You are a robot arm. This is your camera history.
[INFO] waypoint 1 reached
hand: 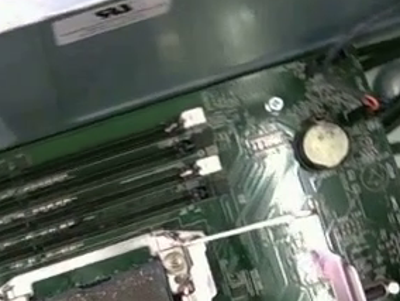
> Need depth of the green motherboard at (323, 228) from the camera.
255 mm
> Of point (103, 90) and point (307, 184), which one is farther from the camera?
Point (307, 184)
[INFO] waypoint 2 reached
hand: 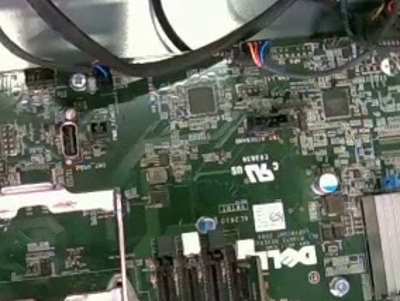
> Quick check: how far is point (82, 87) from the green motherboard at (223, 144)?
66 mm
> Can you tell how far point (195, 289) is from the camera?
231 mm
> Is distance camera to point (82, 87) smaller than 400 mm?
Yes
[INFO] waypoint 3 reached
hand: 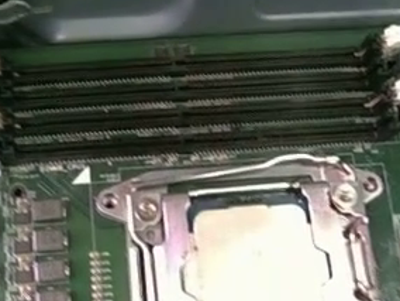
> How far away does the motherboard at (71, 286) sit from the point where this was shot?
185 mm
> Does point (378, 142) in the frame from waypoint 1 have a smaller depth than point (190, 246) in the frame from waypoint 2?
No
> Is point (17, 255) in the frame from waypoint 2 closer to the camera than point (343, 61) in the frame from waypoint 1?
Yes
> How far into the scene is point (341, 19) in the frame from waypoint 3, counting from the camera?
229 mm
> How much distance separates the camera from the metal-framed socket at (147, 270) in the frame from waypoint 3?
188 mm
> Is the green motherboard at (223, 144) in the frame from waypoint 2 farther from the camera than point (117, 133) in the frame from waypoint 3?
Yes
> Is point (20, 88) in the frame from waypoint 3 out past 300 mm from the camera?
No
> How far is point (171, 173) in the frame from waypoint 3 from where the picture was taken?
202 mm
